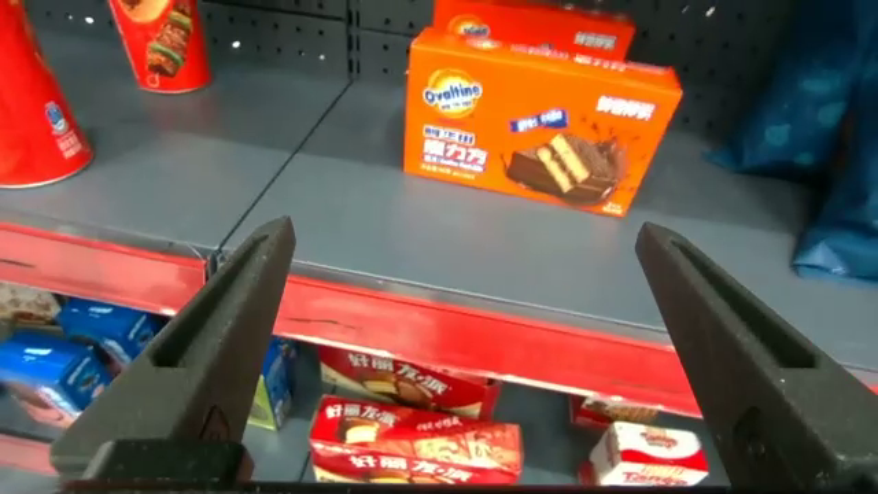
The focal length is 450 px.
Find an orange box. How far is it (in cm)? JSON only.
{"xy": [538, 121], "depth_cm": 30.2}
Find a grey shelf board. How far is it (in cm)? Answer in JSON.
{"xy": [413, 235], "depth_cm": 30.0}
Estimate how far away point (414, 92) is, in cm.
31.2
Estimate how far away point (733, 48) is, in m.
0.431
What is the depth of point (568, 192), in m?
0.330
